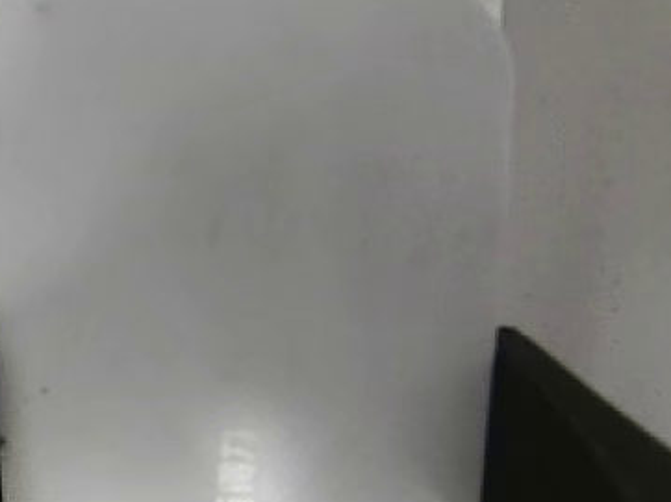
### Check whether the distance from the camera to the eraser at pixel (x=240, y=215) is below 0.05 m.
no

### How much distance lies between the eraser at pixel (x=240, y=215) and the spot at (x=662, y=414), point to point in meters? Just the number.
0.099

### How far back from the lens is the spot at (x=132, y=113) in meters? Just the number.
0.100

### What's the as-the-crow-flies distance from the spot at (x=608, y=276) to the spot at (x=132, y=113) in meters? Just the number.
0.090

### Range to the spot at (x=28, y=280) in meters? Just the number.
0.104

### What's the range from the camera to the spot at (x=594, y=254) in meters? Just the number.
0.155

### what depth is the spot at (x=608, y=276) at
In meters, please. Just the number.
0.157

